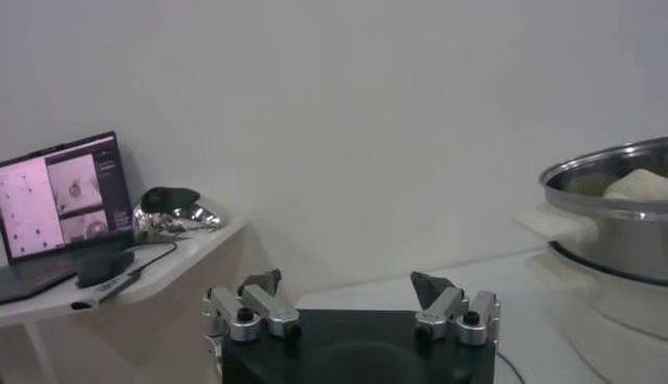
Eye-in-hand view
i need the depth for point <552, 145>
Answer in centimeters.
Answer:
Approx. 65.3 cm
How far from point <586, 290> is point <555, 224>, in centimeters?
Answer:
Approx. 7.0 cm
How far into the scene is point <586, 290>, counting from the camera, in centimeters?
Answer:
Approx. 33.6 cm
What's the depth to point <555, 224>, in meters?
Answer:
Approx. 0.341 m
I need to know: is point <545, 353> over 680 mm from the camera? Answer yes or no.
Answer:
No
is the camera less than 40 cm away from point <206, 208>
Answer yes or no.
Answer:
No
